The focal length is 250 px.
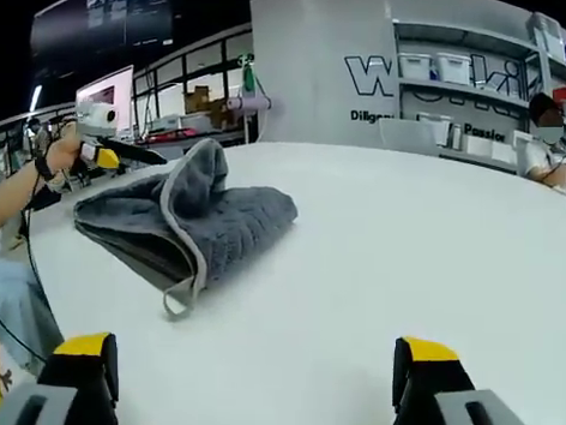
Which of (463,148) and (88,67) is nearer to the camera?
(88,67)

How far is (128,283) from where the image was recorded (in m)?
0.205

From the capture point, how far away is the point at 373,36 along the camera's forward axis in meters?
2.128

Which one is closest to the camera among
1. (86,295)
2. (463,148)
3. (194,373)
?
(194,373)

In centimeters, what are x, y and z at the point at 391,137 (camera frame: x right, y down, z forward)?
(68.3, -46.5, 142.5)

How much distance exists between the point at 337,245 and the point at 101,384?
255mm

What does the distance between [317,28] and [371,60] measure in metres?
0.723

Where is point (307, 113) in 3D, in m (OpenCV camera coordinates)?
(0.304, -1.152, 2.784)

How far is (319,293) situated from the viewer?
0.201 meters

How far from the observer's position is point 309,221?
0.339 meters

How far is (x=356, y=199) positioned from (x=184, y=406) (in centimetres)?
39.1

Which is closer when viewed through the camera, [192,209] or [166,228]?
[166,228]

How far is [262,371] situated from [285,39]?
10.483 feet

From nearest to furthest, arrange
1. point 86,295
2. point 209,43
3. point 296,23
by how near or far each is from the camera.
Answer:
1. point 86,295
2. point 296,23
3. point 209,43

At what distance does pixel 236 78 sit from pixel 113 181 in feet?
11.730

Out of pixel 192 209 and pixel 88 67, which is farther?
pixel 88 67

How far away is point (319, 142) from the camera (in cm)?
287.6

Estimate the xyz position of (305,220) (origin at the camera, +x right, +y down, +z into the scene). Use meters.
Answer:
(0.031, 0.011, 0.346)

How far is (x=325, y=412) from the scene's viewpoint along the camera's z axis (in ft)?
0.336

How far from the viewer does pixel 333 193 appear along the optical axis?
454 mm

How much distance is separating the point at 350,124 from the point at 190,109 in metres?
1.931

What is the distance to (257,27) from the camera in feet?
8.317

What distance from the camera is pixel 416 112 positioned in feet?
7.300
